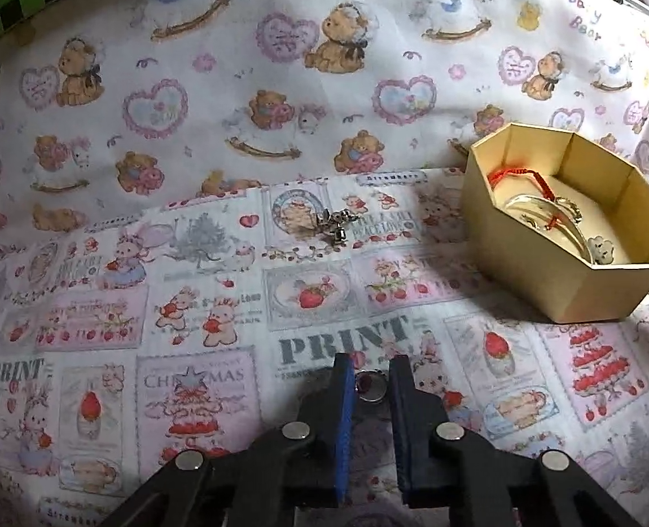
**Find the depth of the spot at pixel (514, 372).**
roughly 12.2 centimeters

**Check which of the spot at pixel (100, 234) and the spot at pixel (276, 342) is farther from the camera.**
the spot at pixel (100, 234)

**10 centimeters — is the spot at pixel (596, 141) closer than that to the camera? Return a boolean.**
false

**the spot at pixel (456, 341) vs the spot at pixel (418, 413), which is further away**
the spot at pixel (456, 341)

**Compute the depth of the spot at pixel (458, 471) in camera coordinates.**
roughly 6.1 centimeters

